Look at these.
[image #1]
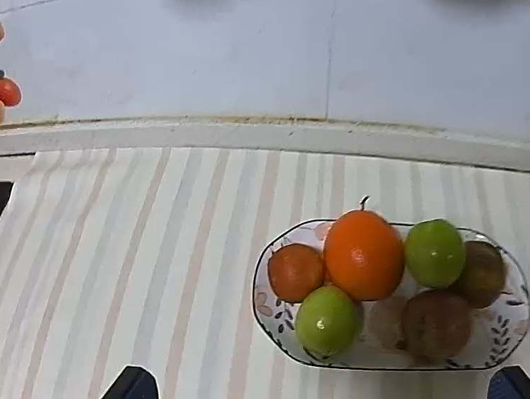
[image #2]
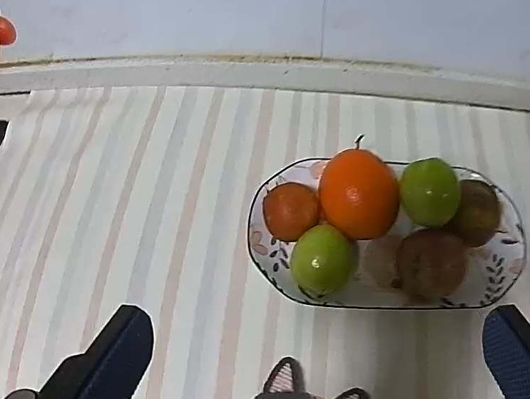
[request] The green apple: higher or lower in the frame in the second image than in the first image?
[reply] Higher
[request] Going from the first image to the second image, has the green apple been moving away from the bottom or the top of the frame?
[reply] The bottom
